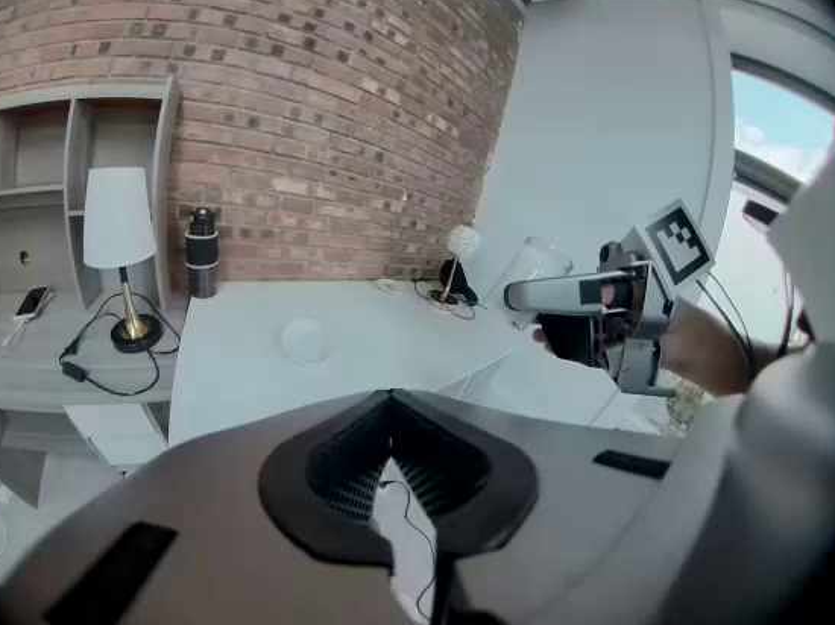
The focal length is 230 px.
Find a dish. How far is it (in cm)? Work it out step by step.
Position in the image: (305, 340)
Endpoints: (281, 342), (330, 342)
Apparent size = 330 − 281 = 49 px
True size ≈ 11.9 cm
Distance = focal length × true size / apparent size = 230 × 11.9 / 49 = 55.9 cm
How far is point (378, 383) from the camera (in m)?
0.49
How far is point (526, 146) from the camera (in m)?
1.02
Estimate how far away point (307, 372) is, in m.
0.46
